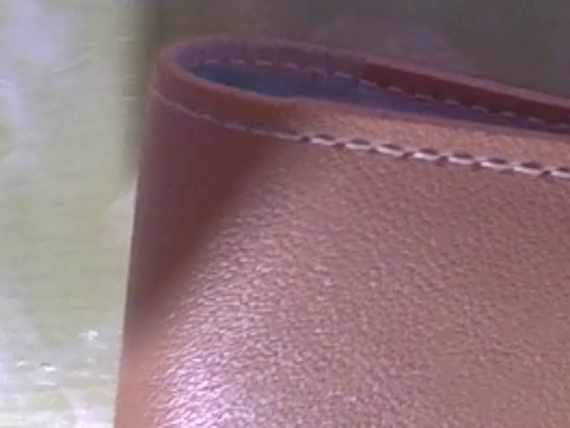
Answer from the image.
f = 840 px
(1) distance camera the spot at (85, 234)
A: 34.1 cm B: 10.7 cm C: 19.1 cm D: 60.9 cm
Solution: B
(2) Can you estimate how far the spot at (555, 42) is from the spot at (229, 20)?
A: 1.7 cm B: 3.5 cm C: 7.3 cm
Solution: B
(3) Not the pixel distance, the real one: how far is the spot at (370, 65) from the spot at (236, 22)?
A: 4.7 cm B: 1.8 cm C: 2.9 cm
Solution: B
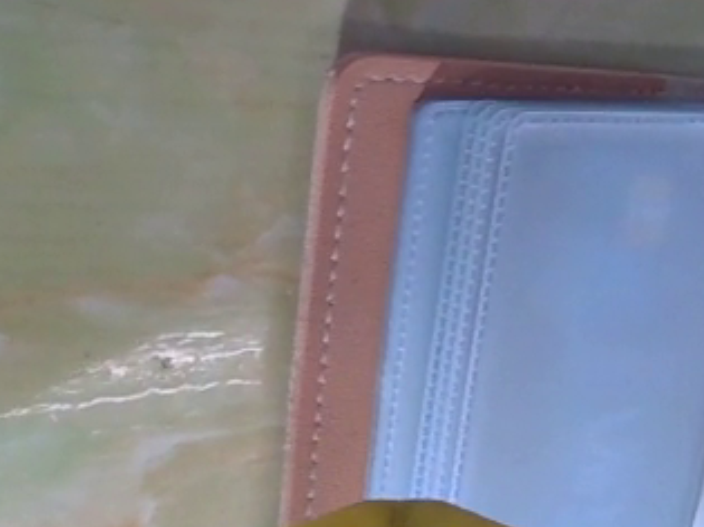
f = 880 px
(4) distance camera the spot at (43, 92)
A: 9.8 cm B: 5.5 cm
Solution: A
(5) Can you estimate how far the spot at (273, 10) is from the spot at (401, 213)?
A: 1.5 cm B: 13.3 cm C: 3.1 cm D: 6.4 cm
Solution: C
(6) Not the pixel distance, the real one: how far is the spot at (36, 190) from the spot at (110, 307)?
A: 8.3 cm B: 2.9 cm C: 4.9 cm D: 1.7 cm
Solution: D
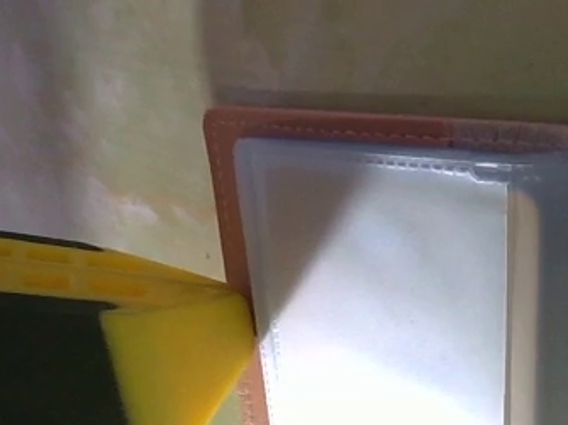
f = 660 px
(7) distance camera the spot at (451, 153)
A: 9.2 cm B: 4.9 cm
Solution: A
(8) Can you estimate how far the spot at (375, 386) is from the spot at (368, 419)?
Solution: 0.9 cm
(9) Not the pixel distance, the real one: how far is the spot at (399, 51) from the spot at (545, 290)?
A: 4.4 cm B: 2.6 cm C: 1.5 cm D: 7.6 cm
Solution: A
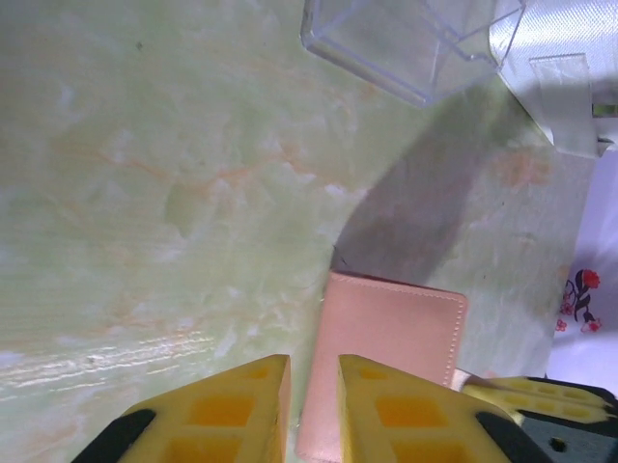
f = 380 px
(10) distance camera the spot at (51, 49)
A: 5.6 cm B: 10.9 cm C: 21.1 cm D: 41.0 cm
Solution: B
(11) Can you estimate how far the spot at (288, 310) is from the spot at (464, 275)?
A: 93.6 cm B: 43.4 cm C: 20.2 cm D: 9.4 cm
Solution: C
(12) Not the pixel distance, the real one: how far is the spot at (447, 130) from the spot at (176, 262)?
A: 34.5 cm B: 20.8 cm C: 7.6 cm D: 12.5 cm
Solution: B
